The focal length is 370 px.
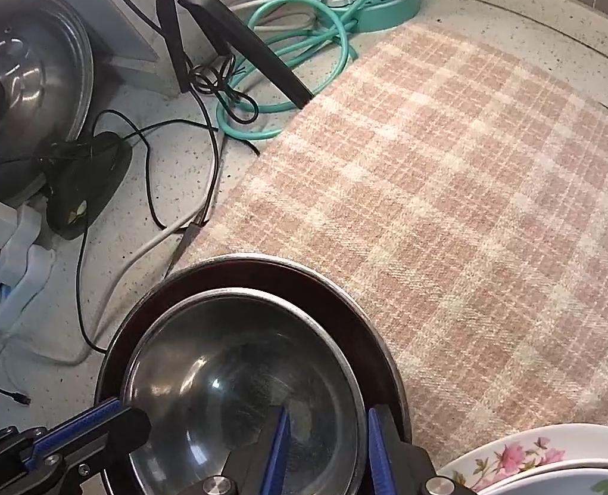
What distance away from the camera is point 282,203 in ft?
0.780

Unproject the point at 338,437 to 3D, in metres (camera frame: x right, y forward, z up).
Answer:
(0.013, 0.127, -0.072)

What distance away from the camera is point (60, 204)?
1.192 ft

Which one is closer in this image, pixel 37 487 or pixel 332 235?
pixel 37 487

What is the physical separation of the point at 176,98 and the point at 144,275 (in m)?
0.217

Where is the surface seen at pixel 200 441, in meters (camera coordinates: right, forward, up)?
(-0.049, 0.148, -0.087)

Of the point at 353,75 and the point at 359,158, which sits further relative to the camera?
the point at 353,75

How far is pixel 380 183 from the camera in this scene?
0.726 feet

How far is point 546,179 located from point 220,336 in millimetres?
208

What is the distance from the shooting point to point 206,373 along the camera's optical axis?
154 millimetres

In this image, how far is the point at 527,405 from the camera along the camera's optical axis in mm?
149

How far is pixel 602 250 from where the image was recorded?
164mm

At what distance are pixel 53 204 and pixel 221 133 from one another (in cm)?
23.0

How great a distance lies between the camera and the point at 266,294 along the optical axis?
5.45 inches

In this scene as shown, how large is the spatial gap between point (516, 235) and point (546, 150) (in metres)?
0.072

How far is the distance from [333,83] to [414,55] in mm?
74

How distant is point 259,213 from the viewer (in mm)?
240

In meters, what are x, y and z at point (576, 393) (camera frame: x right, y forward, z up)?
(0.142, 0.141, -0.069)

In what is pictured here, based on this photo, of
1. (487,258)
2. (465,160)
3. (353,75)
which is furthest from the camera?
(353,75)

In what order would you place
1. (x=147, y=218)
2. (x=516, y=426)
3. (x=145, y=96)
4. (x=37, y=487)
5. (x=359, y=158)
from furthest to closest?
(x=145, y=96)
(x=147, y=218)
(x=359, y=158)
(x=516, y=426)
(x=37, y=487)

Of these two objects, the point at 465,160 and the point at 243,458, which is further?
the point at 465,160

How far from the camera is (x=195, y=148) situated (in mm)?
335
